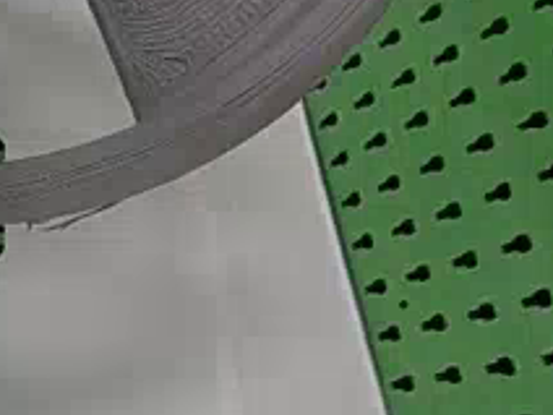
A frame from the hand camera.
Quick sanity check: pixel (105,264) more than 50 cm out from the camera?
Answer:
No
Please report the distance between the lens and pixel (89,233). Answer in cm. Use a full sentence.
Answer:
Along the camera's viewing axis, pixel (89,233) is 39.4 cm out.
Which sits further from the lens, pixel (225,390) or pixel (246,173)? Use a full sentence.
Answer:
Of the pair pixel (246,173) and pixel (225,390), the one farther out is pixel (246,173).
If I'm looking through this camera, how far away is pixel (528,356)? Answer in cm. Use a full sentence.
Answer:
The z-distance from the camera to pixel (528,356) is 50.7 cm.
Tell me the distance from the viewpoint to pixel (379,173). Answer in cm. Use a full sentence.
Answer:
The camera is separated from pixel (379,173) by 61.4 cm.
How far into the scene is pixel (95,296), counting from the camera? Answer in cm. Use a full sentence.
Answer:
Measured from the camera, pixel (95,296) is 37.8 cm away.
How far from pixel (528,356) is pixel (379,173)? Answer in cm. Use a full sentence.
Answer:
The straight-line distance between pixel (379,173) and pixel (528,356) is 22.4 cm.
